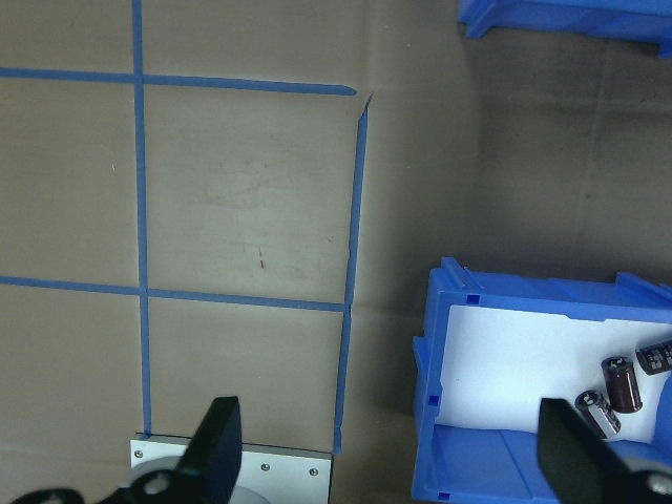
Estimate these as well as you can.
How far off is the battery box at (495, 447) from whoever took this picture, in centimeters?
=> 51.4 centimeters
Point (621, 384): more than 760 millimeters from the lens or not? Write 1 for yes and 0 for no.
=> 0
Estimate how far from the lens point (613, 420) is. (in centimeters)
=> 50.9 centimeters
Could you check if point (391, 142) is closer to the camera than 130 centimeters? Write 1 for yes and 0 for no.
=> 1
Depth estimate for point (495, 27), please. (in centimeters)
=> 48.0 centimeters
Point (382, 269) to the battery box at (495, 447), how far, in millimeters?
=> 223 millimeters
